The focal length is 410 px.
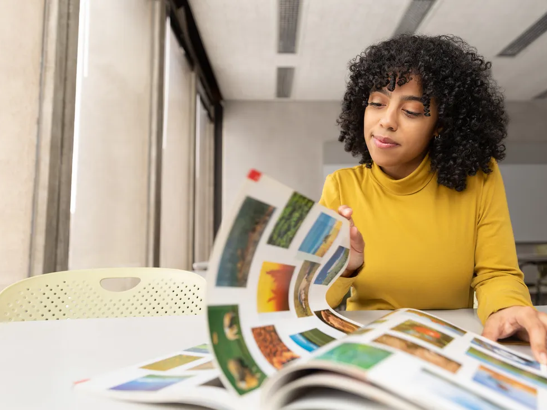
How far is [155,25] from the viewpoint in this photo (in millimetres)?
3017

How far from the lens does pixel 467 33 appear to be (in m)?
4.09

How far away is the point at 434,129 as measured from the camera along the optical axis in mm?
1025

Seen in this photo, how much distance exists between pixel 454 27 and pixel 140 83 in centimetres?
307

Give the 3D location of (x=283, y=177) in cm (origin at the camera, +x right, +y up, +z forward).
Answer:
(15, 41, 610)

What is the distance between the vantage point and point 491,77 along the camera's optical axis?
43.9 inches

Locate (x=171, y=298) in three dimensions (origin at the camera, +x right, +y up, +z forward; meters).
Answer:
(-0.26, -0.24, 1.07)

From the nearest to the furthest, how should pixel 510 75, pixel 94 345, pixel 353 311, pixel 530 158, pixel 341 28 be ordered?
pixel 94 345 → pixel 353 311 → pixel 341 28 → pixel 510 75 → pixel 530 158

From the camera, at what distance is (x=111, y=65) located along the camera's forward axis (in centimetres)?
231

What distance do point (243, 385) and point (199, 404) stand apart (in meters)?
0.04

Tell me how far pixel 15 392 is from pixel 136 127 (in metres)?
2.41

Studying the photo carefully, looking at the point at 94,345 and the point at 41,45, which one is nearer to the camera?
the point at 94,345

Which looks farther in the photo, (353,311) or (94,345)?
(353,311)

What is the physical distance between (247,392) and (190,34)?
14.1 ft

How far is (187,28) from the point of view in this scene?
3983 mm

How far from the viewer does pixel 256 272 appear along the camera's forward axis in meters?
0.40

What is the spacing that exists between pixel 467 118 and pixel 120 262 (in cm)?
202

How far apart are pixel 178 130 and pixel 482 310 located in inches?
138

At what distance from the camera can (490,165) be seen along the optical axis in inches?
40.3

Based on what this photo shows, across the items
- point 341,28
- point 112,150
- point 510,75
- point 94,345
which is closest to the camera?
point 94,345

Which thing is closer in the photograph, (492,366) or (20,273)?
(492,366)

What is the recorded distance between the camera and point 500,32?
13.2 ft

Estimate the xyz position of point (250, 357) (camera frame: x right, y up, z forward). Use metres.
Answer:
(-0.02, -0.14, 0.37)
